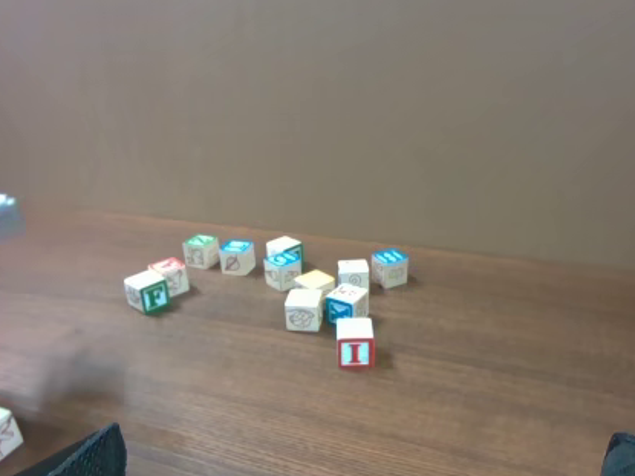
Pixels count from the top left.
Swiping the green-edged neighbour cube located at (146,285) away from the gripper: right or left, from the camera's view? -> left
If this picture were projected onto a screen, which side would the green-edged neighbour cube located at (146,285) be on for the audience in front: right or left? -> left
